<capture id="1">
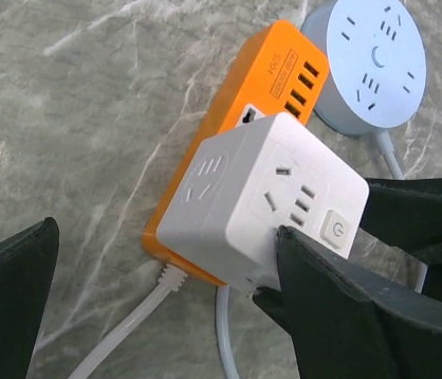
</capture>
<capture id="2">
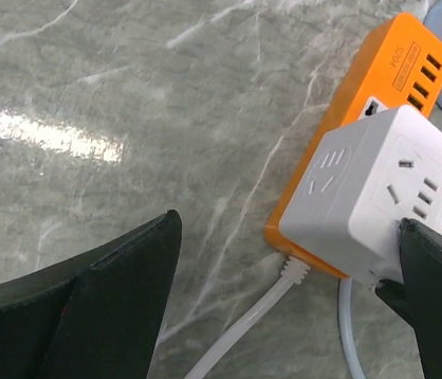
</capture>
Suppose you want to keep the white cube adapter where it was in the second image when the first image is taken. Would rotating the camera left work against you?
no
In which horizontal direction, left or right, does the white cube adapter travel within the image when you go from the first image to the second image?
right
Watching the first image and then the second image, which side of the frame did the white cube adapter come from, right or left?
left
